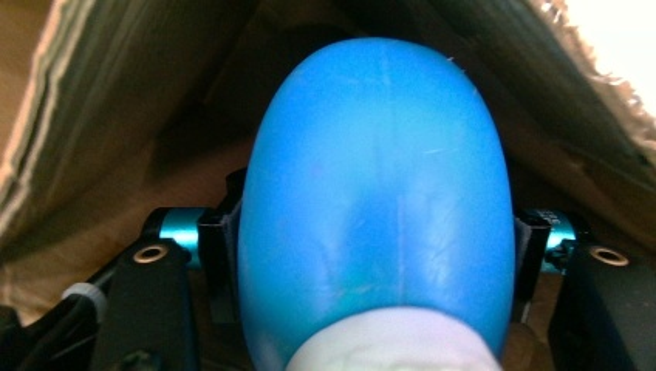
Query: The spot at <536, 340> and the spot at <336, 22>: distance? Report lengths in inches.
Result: Approx. 6.8 inches.
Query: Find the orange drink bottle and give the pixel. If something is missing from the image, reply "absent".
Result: absent
